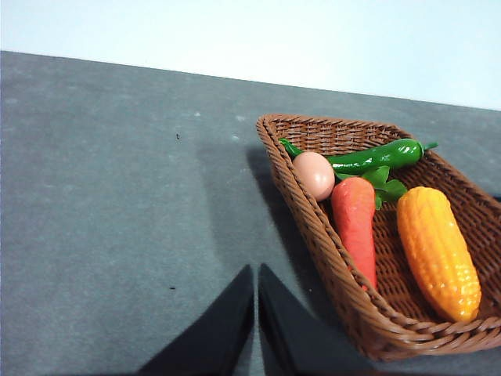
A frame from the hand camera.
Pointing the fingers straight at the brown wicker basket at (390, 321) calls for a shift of 3 inches right and 2 inches down.
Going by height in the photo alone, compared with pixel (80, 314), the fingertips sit higher.
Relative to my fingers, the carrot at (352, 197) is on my right.
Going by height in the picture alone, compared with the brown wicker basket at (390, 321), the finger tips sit higher.
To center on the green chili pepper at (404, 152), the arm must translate right.
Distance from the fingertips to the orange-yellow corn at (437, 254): 8 inches.
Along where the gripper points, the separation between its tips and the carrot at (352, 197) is 8 inches.
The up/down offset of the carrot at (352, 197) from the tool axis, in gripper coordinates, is 2 inches down.
